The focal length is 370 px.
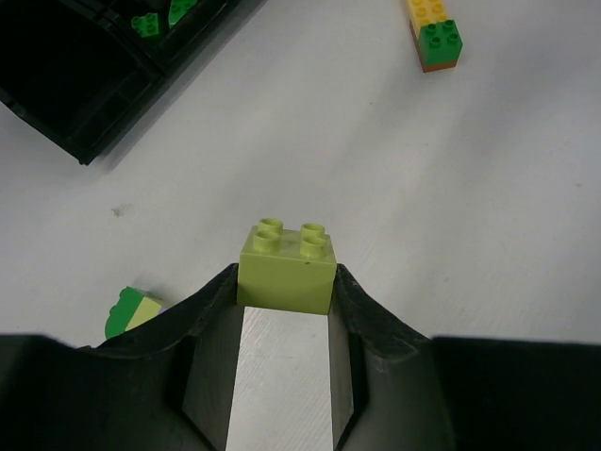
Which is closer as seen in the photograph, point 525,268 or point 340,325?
point 340,325

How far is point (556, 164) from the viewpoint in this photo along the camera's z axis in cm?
32.1

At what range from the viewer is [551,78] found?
0.347 meters

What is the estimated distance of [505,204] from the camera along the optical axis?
0.316 metres

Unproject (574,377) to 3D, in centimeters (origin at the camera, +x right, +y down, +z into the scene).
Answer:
(2.3, 1.3, 3.1)

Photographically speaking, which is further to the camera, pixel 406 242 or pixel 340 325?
pixel 406 242

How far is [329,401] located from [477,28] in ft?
1.256

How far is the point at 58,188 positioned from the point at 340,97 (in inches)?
12.11

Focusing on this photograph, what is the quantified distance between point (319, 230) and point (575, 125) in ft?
1.047

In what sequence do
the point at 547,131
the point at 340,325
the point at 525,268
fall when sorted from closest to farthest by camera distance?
the point at 340,325, the point at 525,268, the point at 547,131

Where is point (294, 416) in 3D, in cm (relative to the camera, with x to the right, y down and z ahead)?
(-0.4, 15.0, 28.5)

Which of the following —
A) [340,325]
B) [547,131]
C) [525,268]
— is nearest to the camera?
[340,325]

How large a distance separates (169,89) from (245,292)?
35.4 cm

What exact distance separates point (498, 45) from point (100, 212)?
1.411ft

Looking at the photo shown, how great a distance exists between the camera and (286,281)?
0.394ft

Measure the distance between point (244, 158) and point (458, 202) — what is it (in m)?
0.202

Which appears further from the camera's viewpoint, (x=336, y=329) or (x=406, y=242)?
(x=406, y=242)

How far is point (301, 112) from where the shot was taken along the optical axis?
37.2cm

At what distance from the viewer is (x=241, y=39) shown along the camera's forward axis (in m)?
0.413

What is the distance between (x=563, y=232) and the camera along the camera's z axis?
0.302m

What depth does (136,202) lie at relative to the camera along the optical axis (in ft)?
1.196

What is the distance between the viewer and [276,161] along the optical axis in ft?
1.173

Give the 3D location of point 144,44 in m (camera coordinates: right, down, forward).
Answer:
(-0.151, -0.175, 0.355)
